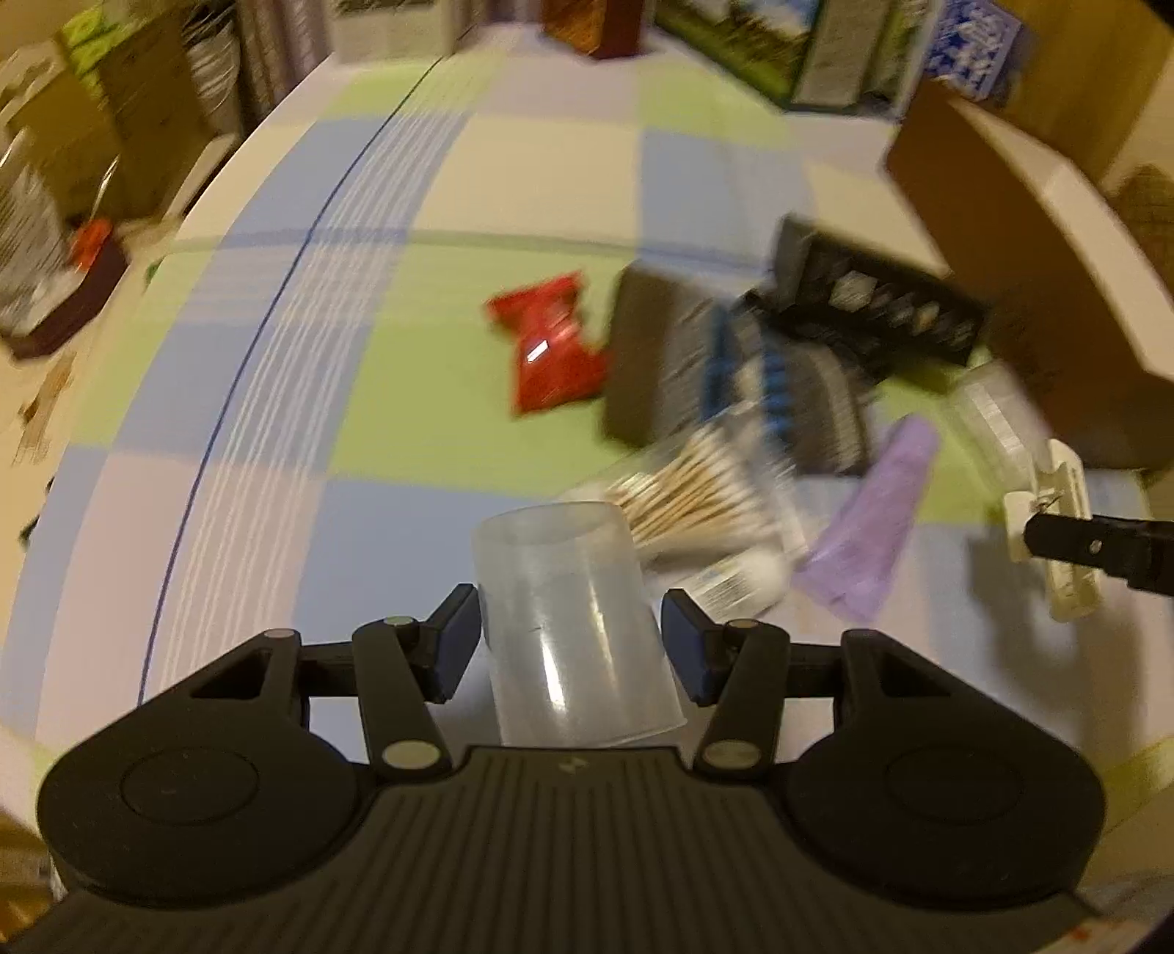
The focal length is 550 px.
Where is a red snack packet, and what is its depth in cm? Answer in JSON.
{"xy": [507, 306], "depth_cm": 27.1}
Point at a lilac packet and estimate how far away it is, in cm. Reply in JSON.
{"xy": [850, 564], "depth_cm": 22.4}
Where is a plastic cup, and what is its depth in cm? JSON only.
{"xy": [577, 654], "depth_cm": 13.3}
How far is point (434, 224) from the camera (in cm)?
32.4
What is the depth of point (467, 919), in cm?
3.6
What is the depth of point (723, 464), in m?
0.225
